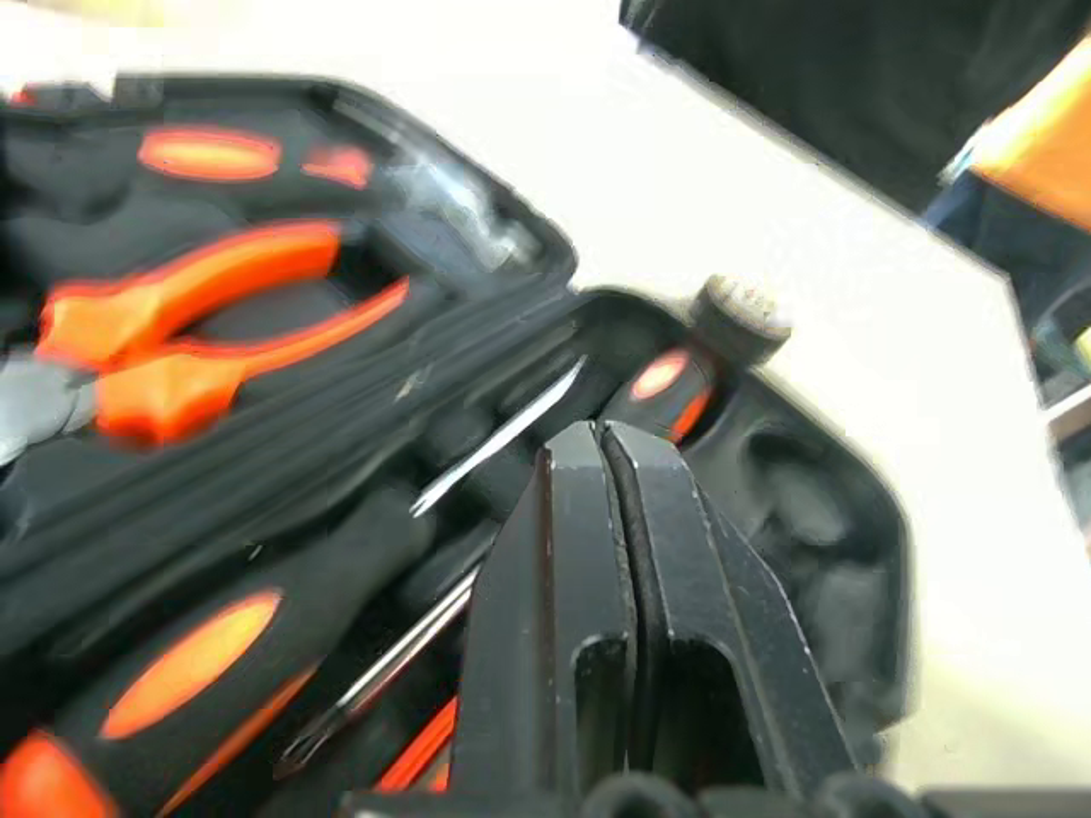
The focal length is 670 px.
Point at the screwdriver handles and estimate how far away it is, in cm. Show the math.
Location: (190, 667)
Edge pixels: (178, 622), (266, 724)
Apparent size = √((266 - 178)² + (724 - 622)²) = 135 px
True size ≈ 2.2 cm
Distance from the camera = focal length · true size / apparent size = 670 · 2.2 / 135 = 10.9 cm
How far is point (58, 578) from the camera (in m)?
0.101
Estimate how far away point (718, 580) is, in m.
0.064
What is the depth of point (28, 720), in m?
0.093
